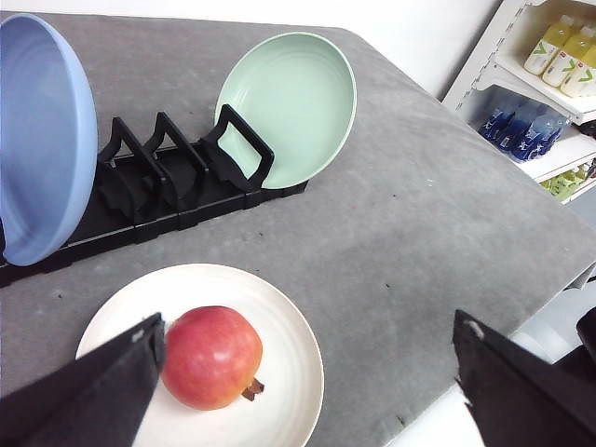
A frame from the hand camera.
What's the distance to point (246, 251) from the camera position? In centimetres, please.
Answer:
48.9
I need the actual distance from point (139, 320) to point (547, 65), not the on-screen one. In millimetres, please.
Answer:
1566
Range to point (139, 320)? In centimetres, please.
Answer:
37.7
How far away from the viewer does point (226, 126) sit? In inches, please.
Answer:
21.6
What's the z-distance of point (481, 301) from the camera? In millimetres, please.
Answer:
568
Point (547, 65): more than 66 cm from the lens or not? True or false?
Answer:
True.
